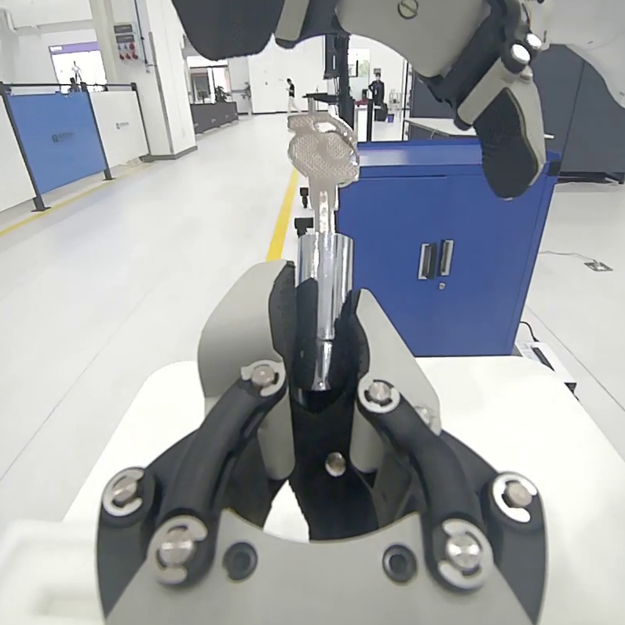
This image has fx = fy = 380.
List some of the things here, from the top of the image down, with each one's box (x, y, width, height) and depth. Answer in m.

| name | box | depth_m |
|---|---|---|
| white partition panel | [90, 90, 59, 76] | 4.835 |
| blue partition panel | [9, 92, 97, 101] | 3.846 |
| blue metal cabinet | [338, 137, 221, 219] | 1.104 |
| white power strip | [514, 341, 63, 52] | 1.447 |

